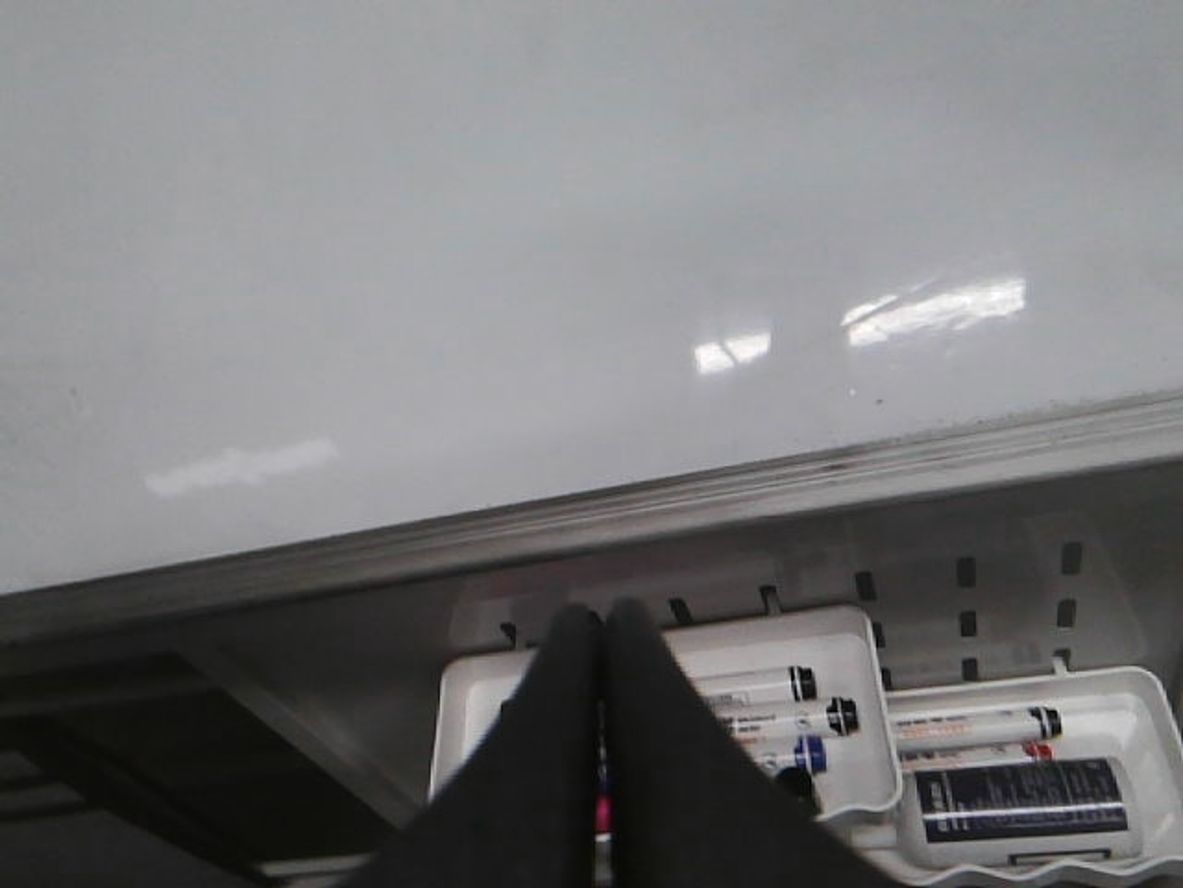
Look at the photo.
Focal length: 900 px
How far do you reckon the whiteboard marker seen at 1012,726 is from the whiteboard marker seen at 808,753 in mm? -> 125
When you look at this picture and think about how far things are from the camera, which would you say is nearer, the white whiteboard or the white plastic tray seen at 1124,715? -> white whiteboard
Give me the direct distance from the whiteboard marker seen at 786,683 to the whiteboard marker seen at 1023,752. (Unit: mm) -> 124
